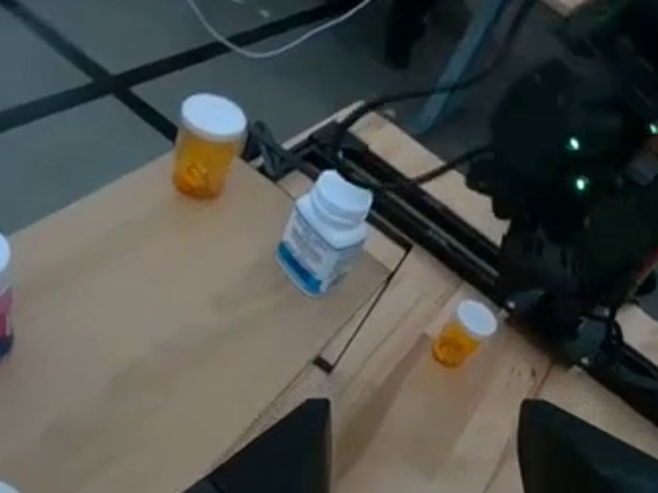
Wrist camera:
After a vertical cut through the gripper's center, which piece, right or left, should I keep to get rid of the white bottle @ (326, 229)?

right

Which sideways direction, right or left, would bring the gripper nearer to the white bottle @ (326, 229) as the camera sees it?

left

